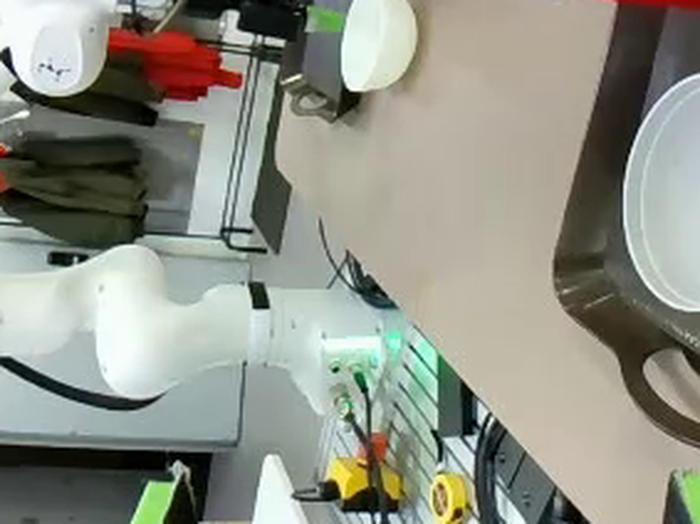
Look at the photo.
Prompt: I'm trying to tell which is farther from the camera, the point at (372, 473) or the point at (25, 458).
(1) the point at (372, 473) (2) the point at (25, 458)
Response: (2) the point at (25, 458)

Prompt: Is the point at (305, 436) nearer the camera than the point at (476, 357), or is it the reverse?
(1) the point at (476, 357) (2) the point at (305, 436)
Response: (1) the point at (476, 357)

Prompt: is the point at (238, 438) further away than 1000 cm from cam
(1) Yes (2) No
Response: (2) No

